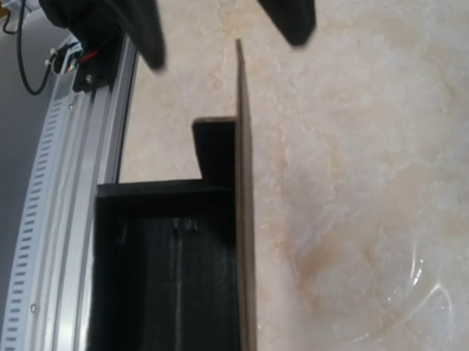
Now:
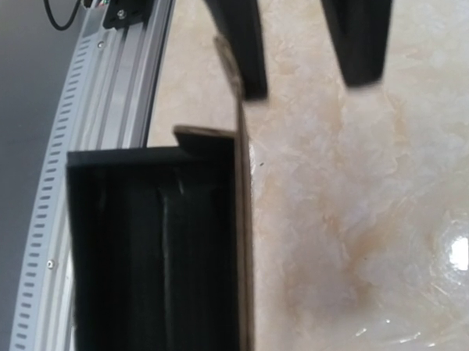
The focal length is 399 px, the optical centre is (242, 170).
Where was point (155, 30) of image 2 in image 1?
[120, 91]
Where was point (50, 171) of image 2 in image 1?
[28, 223]
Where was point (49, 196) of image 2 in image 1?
[29, 246]
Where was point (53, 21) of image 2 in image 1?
[28, 86]
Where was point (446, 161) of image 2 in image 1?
[377, 185]
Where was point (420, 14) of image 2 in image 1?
[348, 64]
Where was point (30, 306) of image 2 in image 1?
[14, 349]
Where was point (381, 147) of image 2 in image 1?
[321, 178]
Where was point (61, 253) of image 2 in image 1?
[42, 297]
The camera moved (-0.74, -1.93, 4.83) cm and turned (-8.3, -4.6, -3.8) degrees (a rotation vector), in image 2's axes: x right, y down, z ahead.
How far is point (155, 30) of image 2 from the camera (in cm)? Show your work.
In image 1: (120, 91)
Lens distortion: too large to triangulate
Depth by eye ~ 45.6 cm
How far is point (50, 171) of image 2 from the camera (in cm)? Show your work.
In image 1: (28, 223)
Lens distortion: too large to triangulate
Depth by eye ~ 43.6 cm
